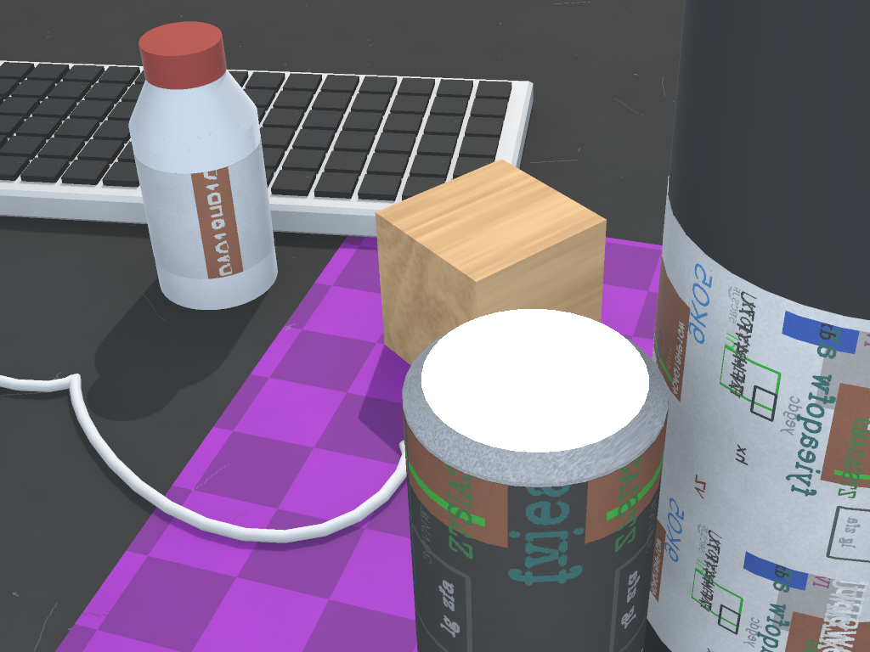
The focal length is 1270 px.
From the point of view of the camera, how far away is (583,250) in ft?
1.438

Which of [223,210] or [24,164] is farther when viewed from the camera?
[24,164]

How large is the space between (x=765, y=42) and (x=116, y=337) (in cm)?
33.5

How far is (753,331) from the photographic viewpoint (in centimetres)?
24.4

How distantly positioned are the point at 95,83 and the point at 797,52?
487mm

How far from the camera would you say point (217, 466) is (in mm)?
431

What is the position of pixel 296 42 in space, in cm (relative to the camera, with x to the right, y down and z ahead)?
(-7.7, -15.8, 70.7)

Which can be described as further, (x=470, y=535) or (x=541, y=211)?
(x=541, y=211)

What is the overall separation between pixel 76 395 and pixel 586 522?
0.877ft

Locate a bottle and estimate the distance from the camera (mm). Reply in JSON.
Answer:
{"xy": [201, 171], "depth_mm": 468}

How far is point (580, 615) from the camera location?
0.843 feet

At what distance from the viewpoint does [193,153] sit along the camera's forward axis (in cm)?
46.3

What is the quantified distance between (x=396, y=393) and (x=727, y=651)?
0.623ft

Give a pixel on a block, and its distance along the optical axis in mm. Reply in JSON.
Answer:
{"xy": [484, 255], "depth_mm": 423}

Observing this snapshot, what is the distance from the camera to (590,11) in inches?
28.65

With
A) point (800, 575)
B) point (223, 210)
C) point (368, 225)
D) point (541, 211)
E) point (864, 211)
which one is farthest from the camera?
point (368, 225)

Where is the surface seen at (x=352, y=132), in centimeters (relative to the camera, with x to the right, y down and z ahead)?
(-3.8, -8.9, 58.2)

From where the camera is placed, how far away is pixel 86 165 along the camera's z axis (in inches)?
22.27

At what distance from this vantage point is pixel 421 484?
0.825 feet
